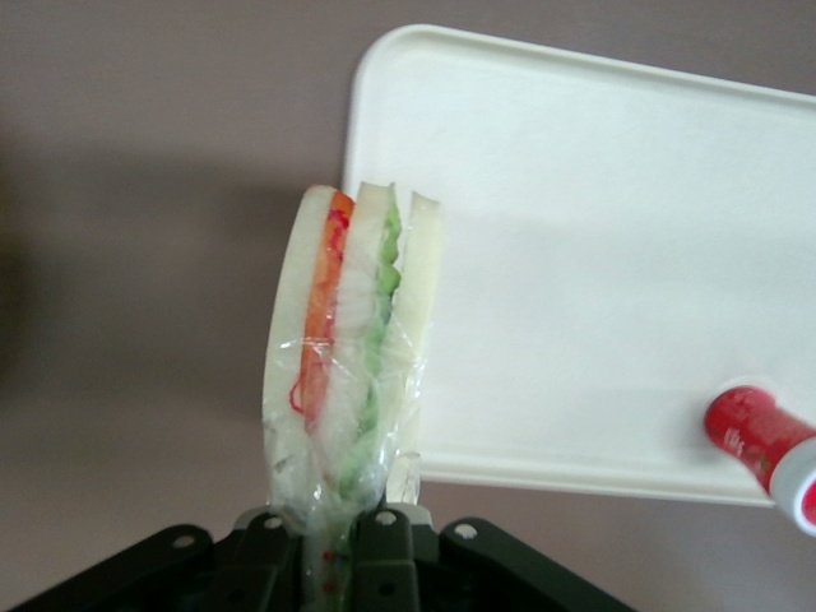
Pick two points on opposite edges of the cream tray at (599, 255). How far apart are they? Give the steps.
Physical size: about 27.9 cm
Edge pixels: (561, 489), (601, 59)
Size in the image = sqrt((601 - 561)^2 + (489 - 59)^2) = 432 px
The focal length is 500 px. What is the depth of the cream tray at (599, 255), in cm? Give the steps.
Distance from the camera = focal length * physical size / size in the image = 500 * 27.9 / 432 = 32.3 cm
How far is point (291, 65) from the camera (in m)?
0.260
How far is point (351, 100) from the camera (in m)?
0.267
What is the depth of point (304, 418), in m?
0.135
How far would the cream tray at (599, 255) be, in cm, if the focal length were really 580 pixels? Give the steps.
Distance from the camera = focal length * physical size / size in the image = 580 * 27.9 / 432 = 37.5 cm
